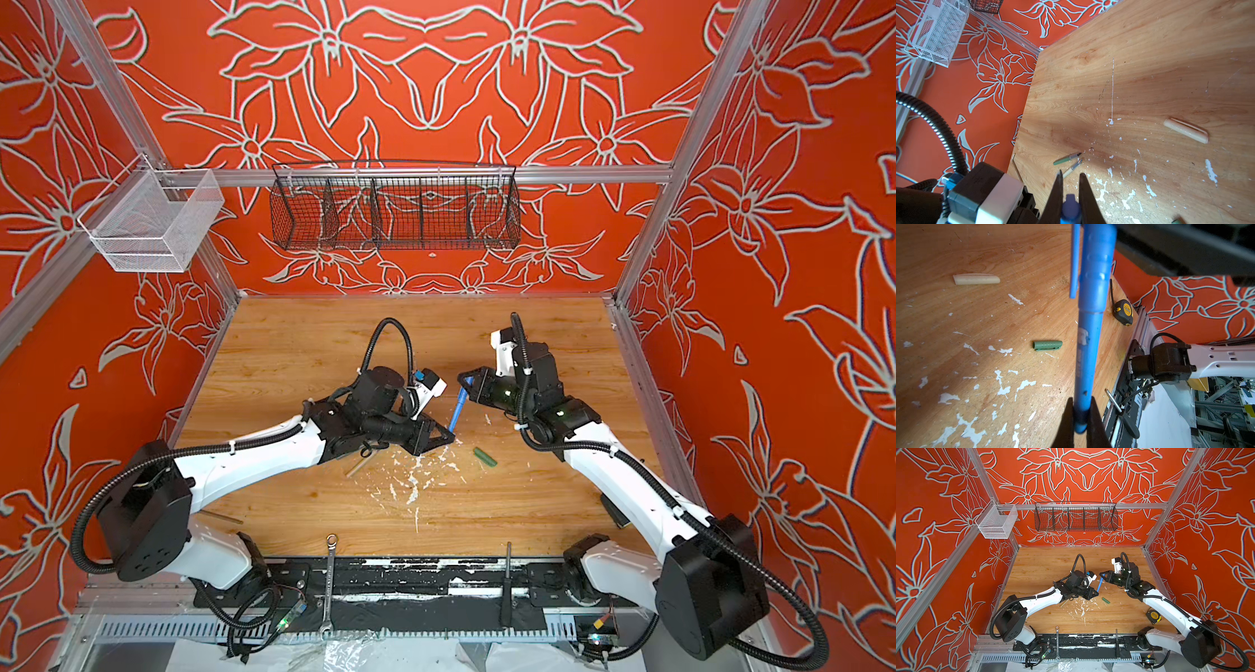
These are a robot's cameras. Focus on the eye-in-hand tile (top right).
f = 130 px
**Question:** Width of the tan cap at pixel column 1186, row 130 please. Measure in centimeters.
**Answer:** I'd say 2.2 cm.

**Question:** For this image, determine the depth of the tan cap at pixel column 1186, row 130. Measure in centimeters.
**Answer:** Close to 20.2 cm.

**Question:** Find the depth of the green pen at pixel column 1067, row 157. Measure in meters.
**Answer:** Maybe 0.375 m.

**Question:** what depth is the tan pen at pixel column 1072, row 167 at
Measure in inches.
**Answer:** 13.7 in from the camera.

